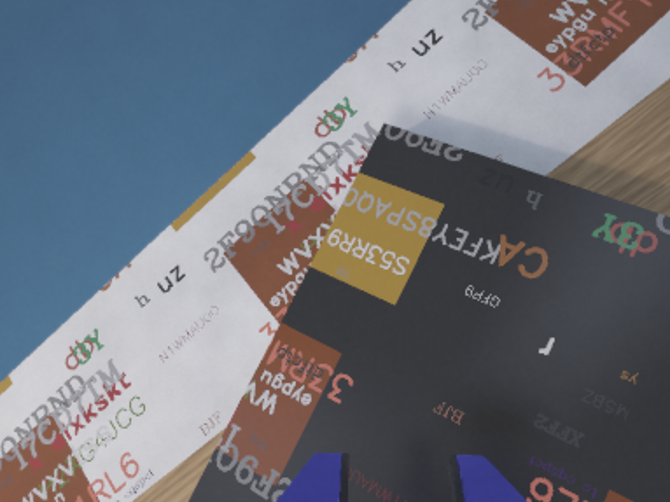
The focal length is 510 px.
left or right from the fingertips to the book: right
end effector tip to the point at <567, 20> distance (cm): 21
the point at <153, 476> side-to-side offset relative to the gripper (cm): left 10
the point at <665, 425> lateral offset from jaws (cm): right 10
forward end effector travel left to the book (cm): 7
fingertips to the point at <153, 476> along approach axis (cm): 6
